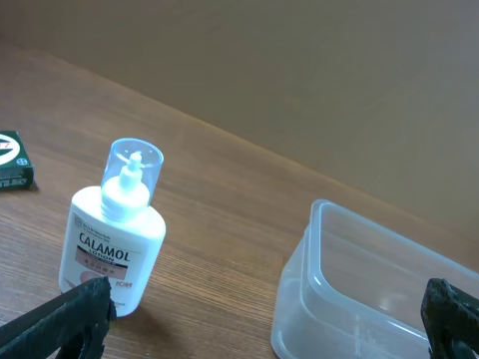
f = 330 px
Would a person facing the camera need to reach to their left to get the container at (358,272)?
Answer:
Yes.
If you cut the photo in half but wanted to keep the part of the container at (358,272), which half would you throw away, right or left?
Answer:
Left.
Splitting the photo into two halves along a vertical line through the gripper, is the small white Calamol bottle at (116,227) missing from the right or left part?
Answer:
Right.
